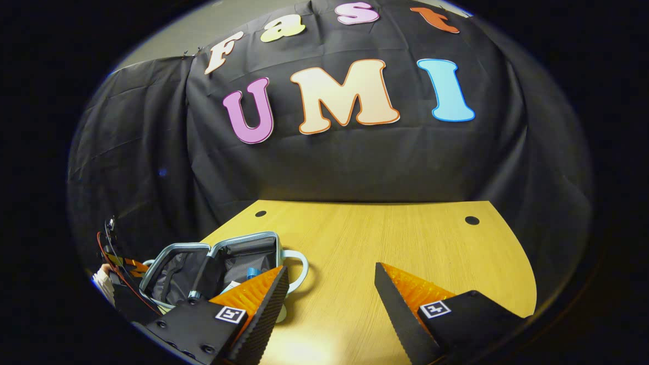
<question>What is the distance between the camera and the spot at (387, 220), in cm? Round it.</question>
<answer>~56 cm</answer>
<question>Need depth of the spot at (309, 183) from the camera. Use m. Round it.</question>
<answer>~0.75 m</answer>
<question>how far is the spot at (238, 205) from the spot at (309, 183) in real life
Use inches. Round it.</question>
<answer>~20 in</answer>
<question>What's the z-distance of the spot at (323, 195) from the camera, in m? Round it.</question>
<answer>~0.75 m</answer>
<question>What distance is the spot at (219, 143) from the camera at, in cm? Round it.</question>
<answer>~83 cm</answer>
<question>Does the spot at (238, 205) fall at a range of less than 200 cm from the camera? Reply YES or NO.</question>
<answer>YES</answer>
